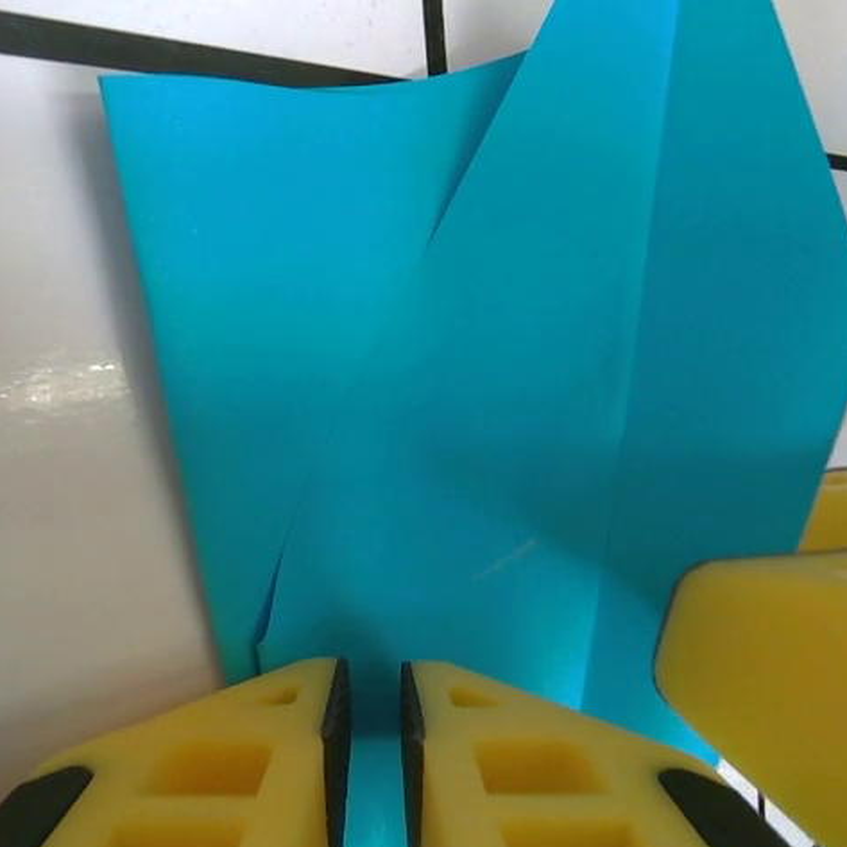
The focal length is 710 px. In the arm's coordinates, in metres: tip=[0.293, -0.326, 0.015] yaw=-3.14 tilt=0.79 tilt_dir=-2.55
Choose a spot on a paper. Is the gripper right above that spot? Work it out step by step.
Paper: at (513, 359)
Spot straight below the gripper: (376, 691)
Error right in the image ≈ 0.020 m
Error up in the image ≈ 0.045 m
Image right, in the arm's axes = (cos(yaw), sin(yaw)) = (cos(-3.14), sin(-3.14)) = (-1.000, -0.002)
Image up, in the arm's axes = (-sin(yaw), cos(yaw)) = (0.002, -1.000)
Move = error right * image right + error up * image up = 0.020 * (-1.000, -0.002) + 0.045 * (0.002, -1.000) = (-0.020, -0.045) m
Target = tip + move = (0.293, -0.326) + (-0.020, -0.045) = (0.273, -0.371) m
Distance to move = sqrt((-0.020)^2 + (-0.045)^2) = 0.049 m
Lined up (within 0.02 m)? 0.049 >= 0.02, so no
